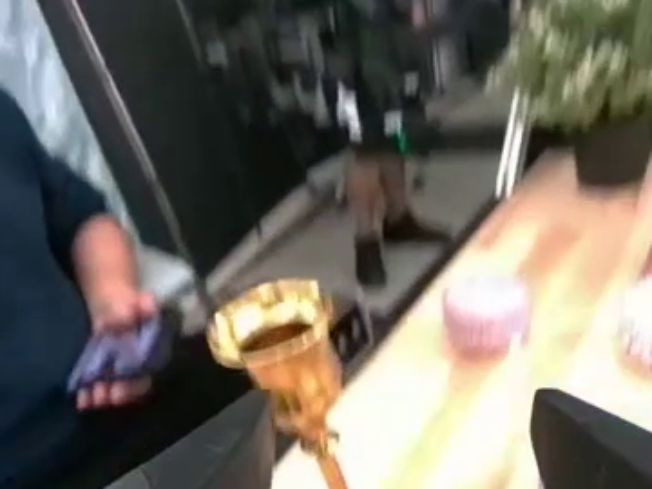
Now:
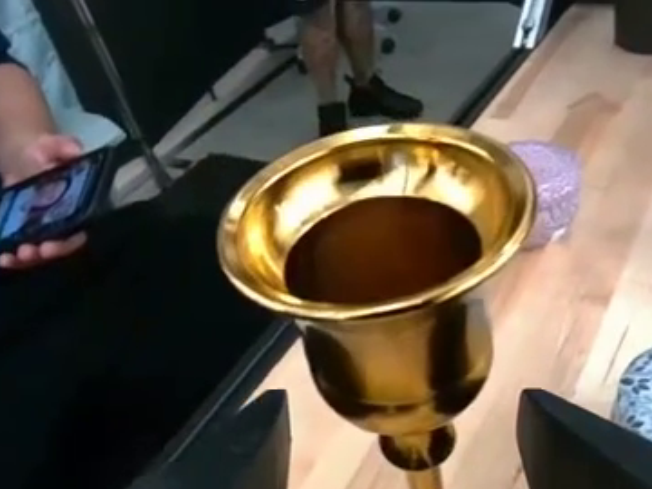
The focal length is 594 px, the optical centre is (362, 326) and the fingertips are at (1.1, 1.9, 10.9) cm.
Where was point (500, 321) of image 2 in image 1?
[463, 411]
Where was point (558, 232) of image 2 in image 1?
[515, 342]
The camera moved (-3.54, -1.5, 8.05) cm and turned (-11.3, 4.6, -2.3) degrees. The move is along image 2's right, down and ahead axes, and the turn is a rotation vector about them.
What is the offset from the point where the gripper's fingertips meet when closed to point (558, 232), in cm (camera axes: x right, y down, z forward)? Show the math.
Same point in image 1: (515, 342)
Lens distortion: small
Without the rotation = (515, 342) rotated by (11.3, -4.6, 2.3) degrees = (468, 230)
Disparity in x = 468 - 558 = -90 px
Pixels from centre = 468 - 362 = 106 px
Depth = (focal length * move right - pixels from centre * move ahead) / disparity = (594 * (-3.54) - 106 * 8.05) / (-90) = (-2102.76 - 853.3) / (-90) = -2956.06 / (-90) = 32.8 cm
Right of the camera = (x - centre x) * depth / focal length = (558 - 362) * 32.8 / 594 = 10.8 cm
Down from the camera = (y - centre y) * depth / focal length = (232 - 326) * 32.8 / 594 = -5.2 cm
Offset = (right, down, depth) - fingertips = (10.8, -5.2, 32.8) - (1.1, 1.9, 10.9) = (9.7, -7.1, 21.9) cm
If I closed now, would that point be between the fingertips? no
